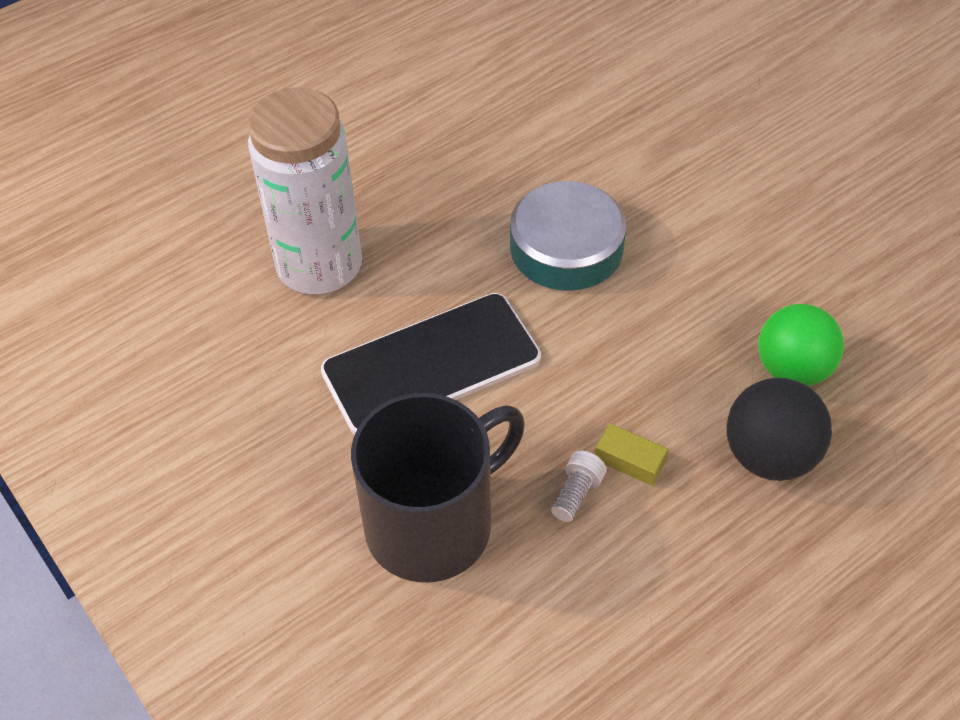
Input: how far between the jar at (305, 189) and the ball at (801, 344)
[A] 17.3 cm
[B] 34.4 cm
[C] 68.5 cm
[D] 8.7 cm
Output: B
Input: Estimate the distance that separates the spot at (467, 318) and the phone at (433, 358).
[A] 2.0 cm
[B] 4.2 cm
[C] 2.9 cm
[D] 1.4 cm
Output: B
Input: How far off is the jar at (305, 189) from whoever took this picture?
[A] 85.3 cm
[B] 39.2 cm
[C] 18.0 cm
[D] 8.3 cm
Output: A
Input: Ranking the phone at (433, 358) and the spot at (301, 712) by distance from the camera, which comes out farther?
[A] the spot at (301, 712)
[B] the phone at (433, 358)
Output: B
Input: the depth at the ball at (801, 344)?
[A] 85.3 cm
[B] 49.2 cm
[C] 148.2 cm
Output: A
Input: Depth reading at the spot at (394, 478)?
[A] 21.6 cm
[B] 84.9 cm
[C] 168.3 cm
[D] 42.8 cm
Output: B
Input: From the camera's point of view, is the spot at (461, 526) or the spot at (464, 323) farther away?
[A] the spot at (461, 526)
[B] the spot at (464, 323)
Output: B
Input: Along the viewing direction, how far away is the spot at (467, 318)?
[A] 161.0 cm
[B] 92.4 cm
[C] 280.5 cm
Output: B
